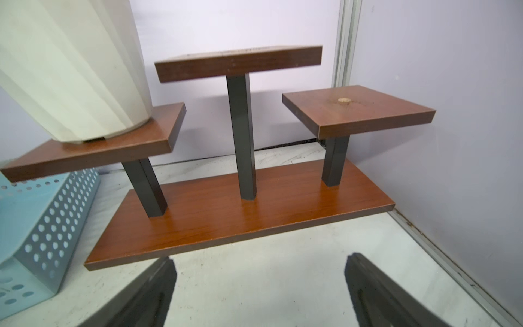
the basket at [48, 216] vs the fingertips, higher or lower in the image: higher
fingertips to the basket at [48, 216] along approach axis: 12.2 centimetres
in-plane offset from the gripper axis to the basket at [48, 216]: 28.2 centimetres left / 8.4 centimetres down
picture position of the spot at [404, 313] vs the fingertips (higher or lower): lower
